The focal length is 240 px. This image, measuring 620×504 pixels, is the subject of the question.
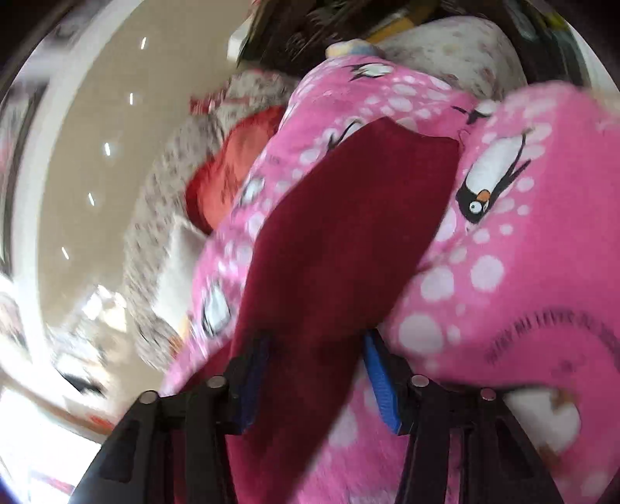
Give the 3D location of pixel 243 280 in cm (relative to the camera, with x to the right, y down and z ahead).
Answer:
(-5.1, 0.4, 17.8)

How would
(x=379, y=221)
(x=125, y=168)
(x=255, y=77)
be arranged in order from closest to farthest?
(x=379, y=221), (x=255, y=77), (x=125, y=168)

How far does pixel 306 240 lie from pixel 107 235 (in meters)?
1.224

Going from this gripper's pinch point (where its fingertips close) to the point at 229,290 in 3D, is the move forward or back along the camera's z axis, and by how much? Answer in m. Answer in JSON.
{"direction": "forward", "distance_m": 0.056}

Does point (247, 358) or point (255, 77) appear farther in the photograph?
point (255, 77)

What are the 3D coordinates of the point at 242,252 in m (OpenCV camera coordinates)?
(-0.055, -0.018, 0.185)

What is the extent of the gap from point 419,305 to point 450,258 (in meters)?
0.023

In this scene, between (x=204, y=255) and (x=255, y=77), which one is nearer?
(x=204, y=255)

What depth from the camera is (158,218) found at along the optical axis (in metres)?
0.701

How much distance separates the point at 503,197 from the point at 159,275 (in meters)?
0.952

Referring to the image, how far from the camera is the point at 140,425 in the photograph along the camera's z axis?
4.8 cm

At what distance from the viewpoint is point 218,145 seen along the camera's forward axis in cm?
65.6

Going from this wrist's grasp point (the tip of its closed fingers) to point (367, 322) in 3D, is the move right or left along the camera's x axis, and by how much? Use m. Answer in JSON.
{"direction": "right", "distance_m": 0.024}

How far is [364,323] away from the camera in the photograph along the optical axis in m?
0.105

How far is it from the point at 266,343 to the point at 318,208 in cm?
7.2

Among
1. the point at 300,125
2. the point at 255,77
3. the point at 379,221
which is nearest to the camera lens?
the point at 379,221

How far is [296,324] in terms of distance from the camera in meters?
0.112

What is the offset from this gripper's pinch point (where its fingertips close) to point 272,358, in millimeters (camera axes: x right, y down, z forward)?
(-20, 3, -19)

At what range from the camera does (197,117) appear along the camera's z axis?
62.9cm

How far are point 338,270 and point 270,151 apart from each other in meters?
0.163

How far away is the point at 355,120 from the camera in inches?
6.50

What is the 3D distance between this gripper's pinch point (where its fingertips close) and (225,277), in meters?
0.102

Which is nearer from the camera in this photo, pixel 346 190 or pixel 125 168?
pixel 346 190

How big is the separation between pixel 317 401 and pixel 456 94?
242 millimetres

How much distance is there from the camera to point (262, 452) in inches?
3.70

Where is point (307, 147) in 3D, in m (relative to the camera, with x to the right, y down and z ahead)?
(-0.004, -0.105, 0.177)

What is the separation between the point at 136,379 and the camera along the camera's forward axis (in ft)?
4.195
